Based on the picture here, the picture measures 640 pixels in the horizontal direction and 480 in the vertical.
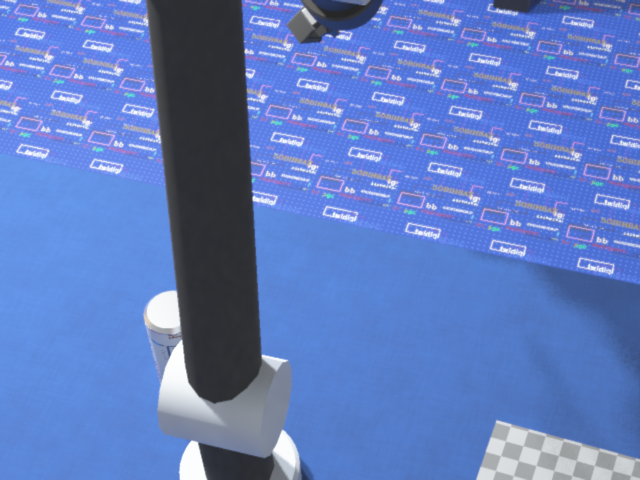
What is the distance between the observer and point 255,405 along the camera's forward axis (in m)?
1.219

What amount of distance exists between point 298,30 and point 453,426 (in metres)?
0.422

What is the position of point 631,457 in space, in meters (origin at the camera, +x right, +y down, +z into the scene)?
(0.303, 0.212, 1.376)

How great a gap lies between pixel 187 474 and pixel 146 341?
199 mm

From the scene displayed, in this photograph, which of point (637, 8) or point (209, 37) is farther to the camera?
point (637, 8)

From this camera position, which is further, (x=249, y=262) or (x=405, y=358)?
(x=405, y=358)

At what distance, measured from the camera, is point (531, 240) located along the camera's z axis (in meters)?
2.489

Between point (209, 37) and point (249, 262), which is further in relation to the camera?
point (249, 262)

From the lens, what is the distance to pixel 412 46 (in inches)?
111.63

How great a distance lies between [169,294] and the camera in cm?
137.2

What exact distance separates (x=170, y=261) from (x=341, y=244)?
192mm

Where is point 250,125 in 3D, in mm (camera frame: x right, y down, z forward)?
(-134, -220, 2717)

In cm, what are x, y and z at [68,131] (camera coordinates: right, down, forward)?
(-48.7, -21.0, 273.6)

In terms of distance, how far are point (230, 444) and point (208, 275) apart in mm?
189

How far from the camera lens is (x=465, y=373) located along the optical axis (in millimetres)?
1454

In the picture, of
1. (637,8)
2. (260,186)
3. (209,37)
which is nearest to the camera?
(209,37)

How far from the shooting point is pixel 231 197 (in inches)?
42.67

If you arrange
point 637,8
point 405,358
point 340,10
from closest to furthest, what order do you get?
point 340,10 → point 405,358 → point 637,8

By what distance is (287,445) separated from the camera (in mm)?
1369

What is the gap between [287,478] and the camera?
1.345 meters

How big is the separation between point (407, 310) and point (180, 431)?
352 mm

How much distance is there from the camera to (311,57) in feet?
9.292

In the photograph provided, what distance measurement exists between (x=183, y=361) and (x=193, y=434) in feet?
0.214
